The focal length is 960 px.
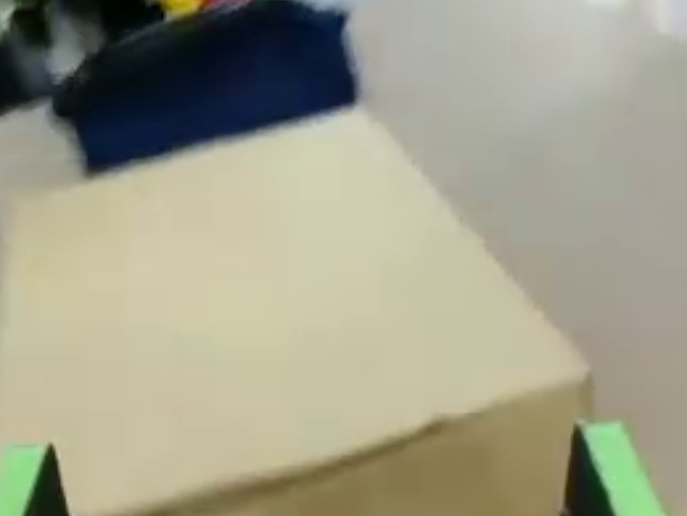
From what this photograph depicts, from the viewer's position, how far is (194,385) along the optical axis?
313 millimetres

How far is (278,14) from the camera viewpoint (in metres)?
0.65

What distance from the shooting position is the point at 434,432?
0.27 metres

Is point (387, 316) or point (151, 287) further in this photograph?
point (151, 287)

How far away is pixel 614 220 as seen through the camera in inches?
19.37

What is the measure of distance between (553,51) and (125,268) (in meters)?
0.42

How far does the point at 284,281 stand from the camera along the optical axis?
355mm

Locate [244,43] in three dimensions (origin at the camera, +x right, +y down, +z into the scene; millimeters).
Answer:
(-68, -148, 650)

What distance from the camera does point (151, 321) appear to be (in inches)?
13.83

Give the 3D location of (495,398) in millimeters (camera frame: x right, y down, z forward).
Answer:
(44, 41, 276)

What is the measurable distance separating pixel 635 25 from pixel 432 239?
43.6 centimetres

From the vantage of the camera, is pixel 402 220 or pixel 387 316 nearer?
pixel 387 316

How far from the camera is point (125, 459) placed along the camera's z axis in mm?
287

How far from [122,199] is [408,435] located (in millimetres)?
231

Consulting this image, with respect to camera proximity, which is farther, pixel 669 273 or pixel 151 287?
pixel 669 273

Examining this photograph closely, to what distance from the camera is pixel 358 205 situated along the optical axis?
39.4 centimetres

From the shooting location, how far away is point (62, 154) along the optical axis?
2.502ft

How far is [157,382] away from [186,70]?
37.3 centimetres

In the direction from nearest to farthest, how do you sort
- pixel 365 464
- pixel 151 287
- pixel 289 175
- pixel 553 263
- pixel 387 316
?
pixel 365 464
pixel 387 316
pixel 151 287
pixel 289 175
pixel 553 263

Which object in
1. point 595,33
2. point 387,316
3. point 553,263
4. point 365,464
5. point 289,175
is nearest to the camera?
point 365,464

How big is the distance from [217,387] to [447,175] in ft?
1.00

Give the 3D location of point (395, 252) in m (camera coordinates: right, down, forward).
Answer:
(0.019, -0.002, 0.355)

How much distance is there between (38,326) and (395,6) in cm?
59.3
